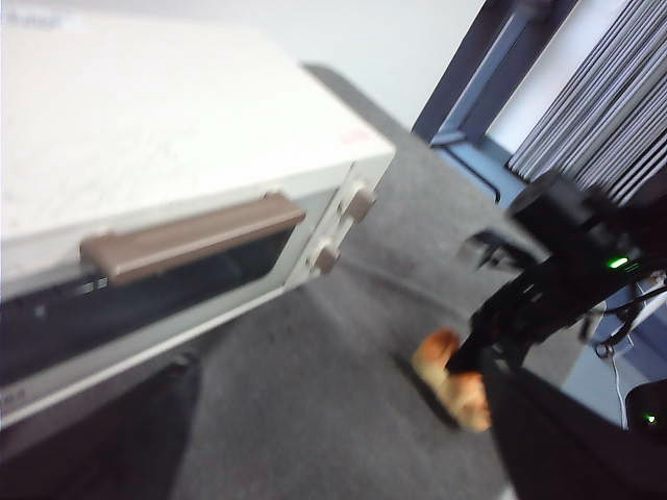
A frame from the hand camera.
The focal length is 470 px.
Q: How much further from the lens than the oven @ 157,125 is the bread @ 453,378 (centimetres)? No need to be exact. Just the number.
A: 18
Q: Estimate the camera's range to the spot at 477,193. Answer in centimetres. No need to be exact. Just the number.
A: 96
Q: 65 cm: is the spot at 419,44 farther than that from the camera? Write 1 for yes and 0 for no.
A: 1
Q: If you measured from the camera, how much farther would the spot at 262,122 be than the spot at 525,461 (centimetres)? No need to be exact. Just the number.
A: 25
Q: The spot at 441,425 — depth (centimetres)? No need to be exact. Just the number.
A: 50
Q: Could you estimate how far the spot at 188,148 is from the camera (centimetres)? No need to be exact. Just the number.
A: 29
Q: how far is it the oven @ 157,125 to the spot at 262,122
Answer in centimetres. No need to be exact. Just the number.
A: 8
